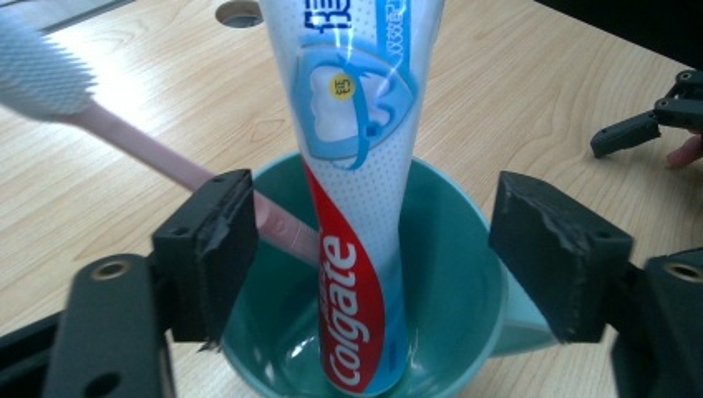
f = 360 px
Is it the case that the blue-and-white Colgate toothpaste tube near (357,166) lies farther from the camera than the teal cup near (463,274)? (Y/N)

N.

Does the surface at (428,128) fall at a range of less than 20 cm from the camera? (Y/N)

N.

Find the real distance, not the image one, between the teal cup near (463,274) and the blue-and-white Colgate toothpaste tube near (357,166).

Looks like 66 mm.

